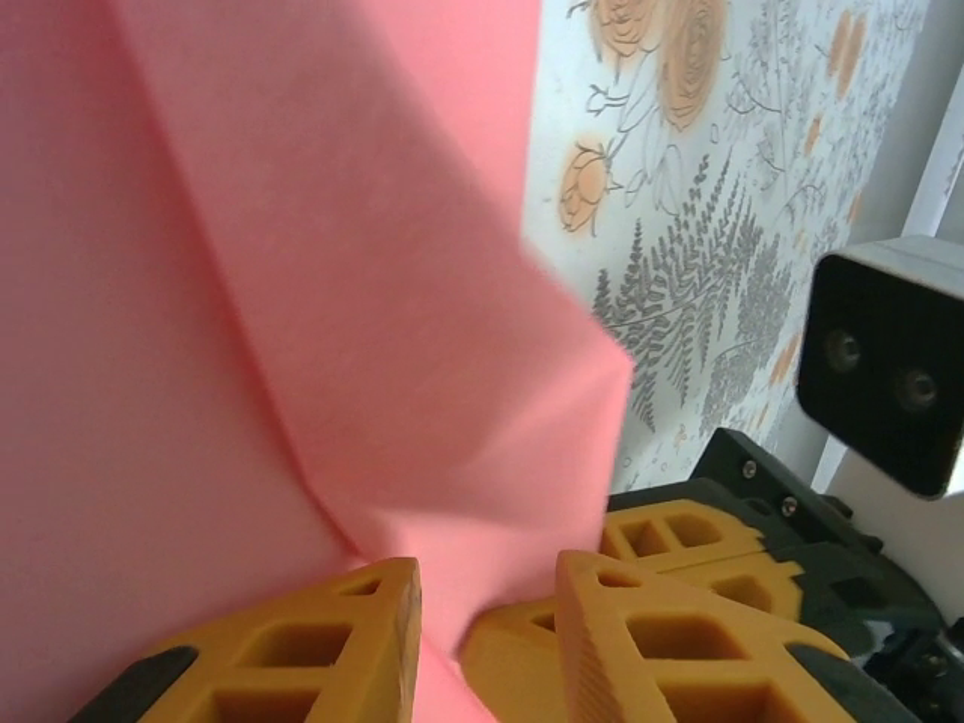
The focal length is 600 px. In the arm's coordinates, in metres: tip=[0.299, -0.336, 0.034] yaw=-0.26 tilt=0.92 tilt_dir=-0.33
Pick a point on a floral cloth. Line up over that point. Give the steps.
Floral cloth: at (708, 131)
Spot straight below the gripper: (447, 559)
Offset right in the picture ≈ 0.135 m
Offset up in the picture ≈ 0.050 m
Picture right, in the arm's axes = (cos(yaw), sin(yaw)) = (cos(-0.26), sin(-0.26)) = (0.966, -0.257)
Picture up, in the arm's axes = (-sin(yaw), cos(yaw)) = (0.257, 0.966)
Move = offset right * picture right + offset up * picture up = 0.135 * (0.966, -0.257) + 0.050 * (0.257, 0.966) = (0.143, 0.014) m
Target = tip + move = (0.299, -0.336) + (0.143, 0.014) = (0.442, -0.322) m
Distance to move = sqrt(0.143^2 + 0.014^2) = 0.144 m
Lined up before moving (within 0.02 m)? 0.144 >= 0.02, so no
